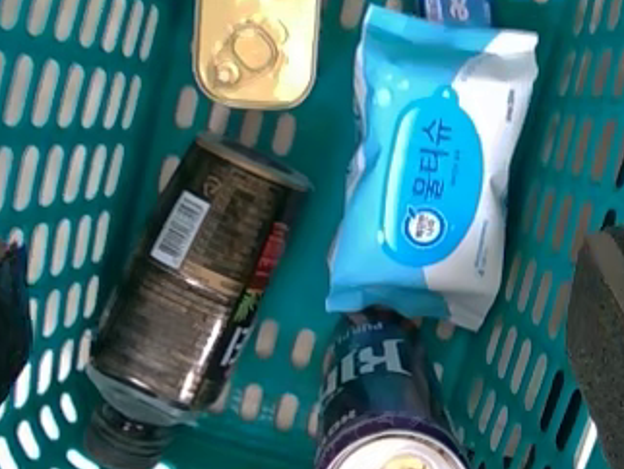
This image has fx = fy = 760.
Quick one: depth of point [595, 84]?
about 13 inches
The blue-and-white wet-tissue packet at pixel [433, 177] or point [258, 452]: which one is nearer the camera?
the blue-and-white wet-tissue packet at pixel [433, 177]
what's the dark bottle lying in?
A green slotted basket.
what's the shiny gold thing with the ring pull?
It's a flat, rounded-corner metal tin.
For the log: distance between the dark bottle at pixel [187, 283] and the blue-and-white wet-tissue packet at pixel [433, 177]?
about 5 inches
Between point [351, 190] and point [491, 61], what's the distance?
about 3 inches
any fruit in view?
No, there's no fruit in view.
